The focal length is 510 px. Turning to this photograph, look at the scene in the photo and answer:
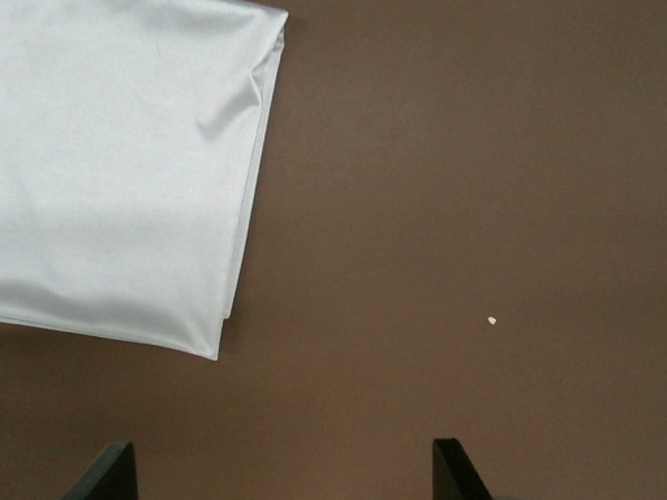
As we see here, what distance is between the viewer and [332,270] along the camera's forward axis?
53.6cm

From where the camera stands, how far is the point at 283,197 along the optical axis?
1.692 ft

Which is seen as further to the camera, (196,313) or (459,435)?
(459,435)

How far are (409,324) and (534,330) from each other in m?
0.150

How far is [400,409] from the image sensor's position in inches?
22.58

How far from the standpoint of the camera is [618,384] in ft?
2.012

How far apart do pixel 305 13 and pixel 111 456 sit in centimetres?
46.0

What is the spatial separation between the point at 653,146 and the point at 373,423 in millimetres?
442

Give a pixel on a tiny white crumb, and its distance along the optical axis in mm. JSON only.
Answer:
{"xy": [493, 322], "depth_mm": 574}

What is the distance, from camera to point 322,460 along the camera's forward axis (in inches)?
22.37

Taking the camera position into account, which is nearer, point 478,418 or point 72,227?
point 72,227

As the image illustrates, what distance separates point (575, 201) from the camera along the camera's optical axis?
567 millimetres

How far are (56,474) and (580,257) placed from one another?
2.051 feet

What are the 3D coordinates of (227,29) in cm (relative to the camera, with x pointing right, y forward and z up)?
(-9.9, 47.2, 20.6)

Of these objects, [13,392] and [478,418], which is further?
[478,418]

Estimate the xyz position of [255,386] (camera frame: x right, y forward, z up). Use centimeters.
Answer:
(-8.4, 54.2, -14.8)

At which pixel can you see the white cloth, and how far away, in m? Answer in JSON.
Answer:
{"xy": [69, 146], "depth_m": 0.471}

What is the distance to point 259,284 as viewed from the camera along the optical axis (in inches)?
20.69

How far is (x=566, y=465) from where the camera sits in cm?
62.1
